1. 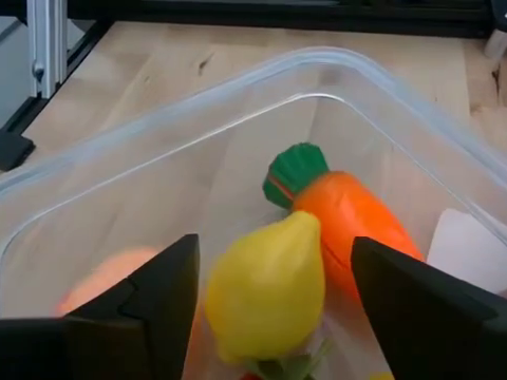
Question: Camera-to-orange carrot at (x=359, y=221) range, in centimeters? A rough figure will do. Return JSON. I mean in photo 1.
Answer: {"value_cm": 13}

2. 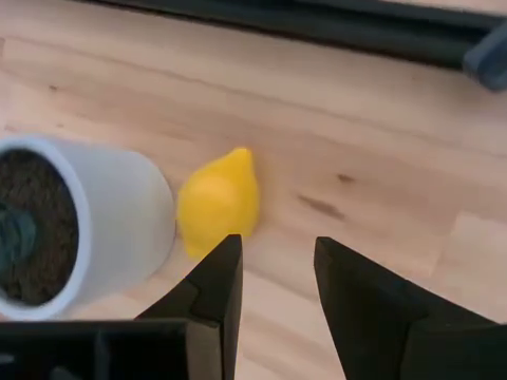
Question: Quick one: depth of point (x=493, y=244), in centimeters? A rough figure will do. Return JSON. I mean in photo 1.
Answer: {"value_cm": 16}

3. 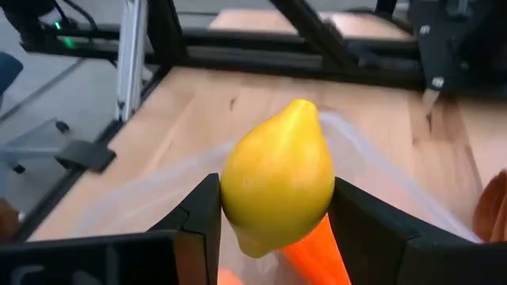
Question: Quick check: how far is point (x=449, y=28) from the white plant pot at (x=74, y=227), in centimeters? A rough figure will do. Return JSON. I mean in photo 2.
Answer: {"value_cm": 20}

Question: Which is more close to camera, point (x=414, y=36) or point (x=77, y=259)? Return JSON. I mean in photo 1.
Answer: {"value": "point (x=77, y=259)"}

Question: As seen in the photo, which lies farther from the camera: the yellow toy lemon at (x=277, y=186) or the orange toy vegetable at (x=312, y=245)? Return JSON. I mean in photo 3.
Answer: {"value": "orange toy vegetable"}

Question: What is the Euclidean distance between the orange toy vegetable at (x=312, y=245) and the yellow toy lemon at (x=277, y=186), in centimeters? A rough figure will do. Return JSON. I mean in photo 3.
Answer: {"value_cm": 8}

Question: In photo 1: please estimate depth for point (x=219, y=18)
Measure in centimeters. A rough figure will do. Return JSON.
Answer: {"value_cm": 29}

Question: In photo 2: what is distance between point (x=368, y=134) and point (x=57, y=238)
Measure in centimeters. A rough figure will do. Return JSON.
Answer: {"value_cm": 17}

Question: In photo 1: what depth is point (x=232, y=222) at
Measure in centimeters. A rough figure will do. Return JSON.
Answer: {"value_cm": 18}

